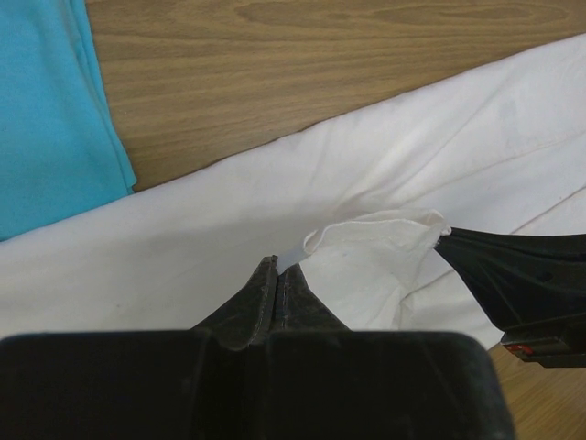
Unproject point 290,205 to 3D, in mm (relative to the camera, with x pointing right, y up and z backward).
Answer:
(-3, 13, -249)

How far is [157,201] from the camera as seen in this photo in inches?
8.05

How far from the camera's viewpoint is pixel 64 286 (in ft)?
0.608

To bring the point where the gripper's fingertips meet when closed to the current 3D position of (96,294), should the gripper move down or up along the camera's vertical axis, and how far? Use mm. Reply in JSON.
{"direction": "down", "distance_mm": 22}

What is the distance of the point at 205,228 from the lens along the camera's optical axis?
0.730ft

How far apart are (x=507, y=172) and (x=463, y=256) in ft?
0.552

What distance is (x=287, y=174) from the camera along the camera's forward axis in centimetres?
24.5

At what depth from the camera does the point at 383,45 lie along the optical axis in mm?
285

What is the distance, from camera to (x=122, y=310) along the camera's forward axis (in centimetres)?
20.4

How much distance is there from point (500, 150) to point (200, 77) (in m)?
0.288

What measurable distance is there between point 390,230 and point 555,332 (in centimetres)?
11.0

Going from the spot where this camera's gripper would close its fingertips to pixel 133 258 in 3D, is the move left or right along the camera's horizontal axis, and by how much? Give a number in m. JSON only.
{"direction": "left", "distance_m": 0.086}

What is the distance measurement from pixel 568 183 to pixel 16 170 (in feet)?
1.690

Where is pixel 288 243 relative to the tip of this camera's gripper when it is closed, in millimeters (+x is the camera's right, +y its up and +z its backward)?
(1, 4, -101)

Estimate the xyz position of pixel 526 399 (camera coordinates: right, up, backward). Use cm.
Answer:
(27.5, -20.7, -42.2)

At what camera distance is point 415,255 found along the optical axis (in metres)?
0.269

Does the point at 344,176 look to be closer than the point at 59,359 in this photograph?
No

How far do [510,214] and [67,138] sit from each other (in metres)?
0.390

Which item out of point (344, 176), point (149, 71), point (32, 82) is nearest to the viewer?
point (32, 82)

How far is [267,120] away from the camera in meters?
0.246

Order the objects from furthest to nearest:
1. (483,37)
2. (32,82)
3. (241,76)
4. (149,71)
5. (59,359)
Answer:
(483,37), (241,76), (149,71), (32,82), (59,359)

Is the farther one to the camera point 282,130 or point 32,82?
point 282,130

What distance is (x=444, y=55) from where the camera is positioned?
0.316 metres

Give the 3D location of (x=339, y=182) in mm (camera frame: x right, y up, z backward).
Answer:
(32, 31, -264)

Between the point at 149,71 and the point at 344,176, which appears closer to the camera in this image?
the point at 149,71

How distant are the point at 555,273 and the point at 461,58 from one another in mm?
221

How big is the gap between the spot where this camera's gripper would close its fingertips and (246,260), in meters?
0.093
